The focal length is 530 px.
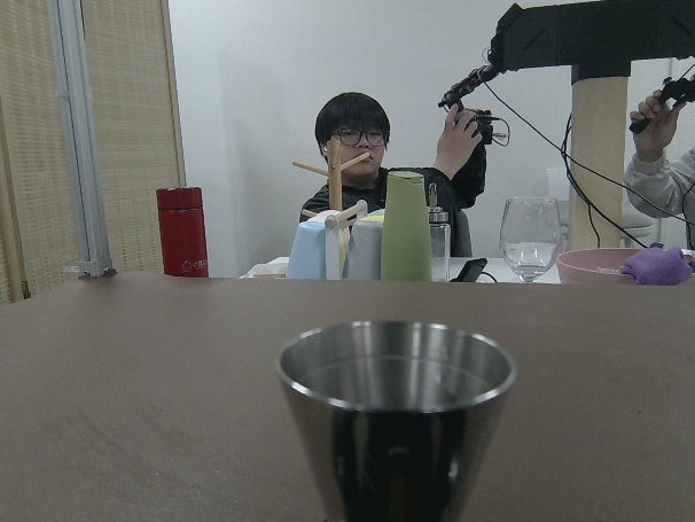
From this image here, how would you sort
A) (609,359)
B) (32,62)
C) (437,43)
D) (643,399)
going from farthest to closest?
1. (437,43)
2. (32,62)
3. (609,359)
4. (643,399)

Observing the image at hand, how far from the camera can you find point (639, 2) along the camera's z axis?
3.471 feet

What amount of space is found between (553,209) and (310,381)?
0.63m

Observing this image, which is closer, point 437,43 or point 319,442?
point 319,442

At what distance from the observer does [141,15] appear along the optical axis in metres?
1.68

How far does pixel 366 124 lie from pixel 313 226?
717 millimetres

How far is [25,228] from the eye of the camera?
3.972 ft

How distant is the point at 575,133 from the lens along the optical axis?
3.809 feet

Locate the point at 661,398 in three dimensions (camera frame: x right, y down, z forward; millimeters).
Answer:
(196, 86, 334)

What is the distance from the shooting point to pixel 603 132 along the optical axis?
44.21 inches

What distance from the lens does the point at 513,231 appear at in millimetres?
694

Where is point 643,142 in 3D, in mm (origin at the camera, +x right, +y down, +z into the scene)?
(717, -286, 1295)

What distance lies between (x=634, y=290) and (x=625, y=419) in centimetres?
31.2

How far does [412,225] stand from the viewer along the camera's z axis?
0.71m

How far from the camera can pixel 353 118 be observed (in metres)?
1.41

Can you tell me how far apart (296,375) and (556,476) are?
20.1cm

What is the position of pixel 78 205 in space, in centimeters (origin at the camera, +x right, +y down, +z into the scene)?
(-36.4, -7.5, 71.9)

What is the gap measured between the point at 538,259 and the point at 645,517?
0.49 metres

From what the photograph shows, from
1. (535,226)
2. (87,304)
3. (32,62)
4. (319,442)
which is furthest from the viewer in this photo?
(32,62)

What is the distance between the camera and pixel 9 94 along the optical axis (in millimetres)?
1158

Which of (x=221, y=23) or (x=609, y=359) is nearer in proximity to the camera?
(x=609, y=359)

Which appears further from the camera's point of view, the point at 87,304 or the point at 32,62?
the point at 32,62

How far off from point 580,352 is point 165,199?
57.1 centimetres
